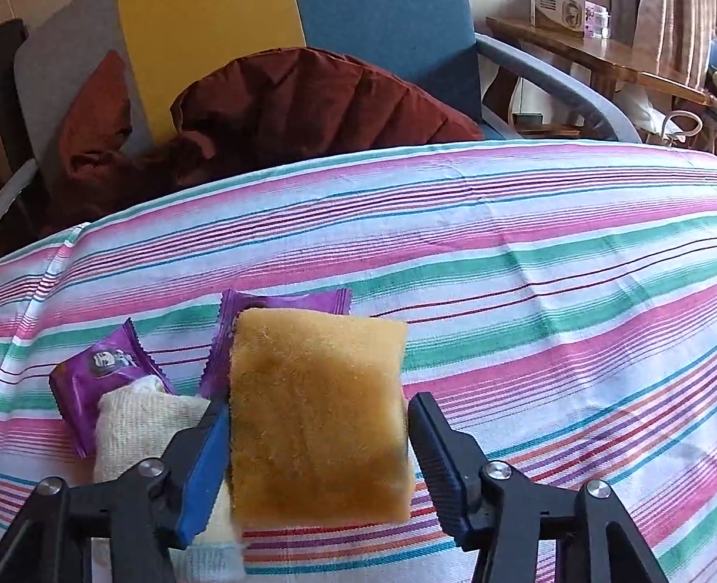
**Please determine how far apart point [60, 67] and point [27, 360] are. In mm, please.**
818

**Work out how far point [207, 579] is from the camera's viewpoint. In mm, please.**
76

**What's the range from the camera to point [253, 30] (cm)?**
56.4

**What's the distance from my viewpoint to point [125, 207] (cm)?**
45.6

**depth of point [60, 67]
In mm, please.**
502

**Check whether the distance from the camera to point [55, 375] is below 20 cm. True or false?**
True.

